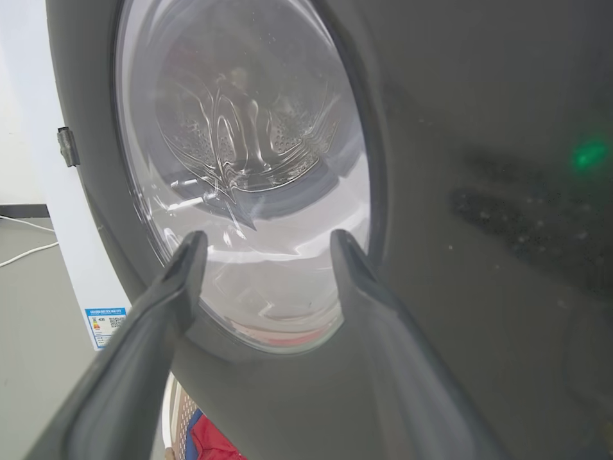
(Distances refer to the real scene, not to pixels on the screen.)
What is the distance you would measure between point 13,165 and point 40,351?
63.8cm

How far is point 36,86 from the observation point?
0.323m

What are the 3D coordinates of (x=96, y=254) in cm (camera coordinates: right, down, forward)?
(-33.0, 4.0, 45.9)

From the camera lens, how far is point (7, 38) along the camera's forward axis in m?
0.294

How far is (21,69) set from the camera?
31.1 centimetres

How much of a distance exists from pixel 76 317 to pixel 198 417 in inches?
16.51

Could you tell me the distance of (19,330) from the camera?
2.015 ft

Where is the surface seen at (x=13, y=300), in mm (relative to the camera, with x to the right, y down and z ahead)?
(-710, 173, 676)

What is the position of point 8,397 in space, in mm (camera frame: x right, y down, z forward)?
(-538, 306, 499)

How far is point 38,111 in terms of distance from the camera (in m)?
0.337

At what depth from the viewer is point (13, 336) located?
59.9 cm

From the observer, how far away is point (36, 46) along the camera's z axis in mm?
304

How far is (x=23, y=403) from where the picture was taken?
49.6 centimetres

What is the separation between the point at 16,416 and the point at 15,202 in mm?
761

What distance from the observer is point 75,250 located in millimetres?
448
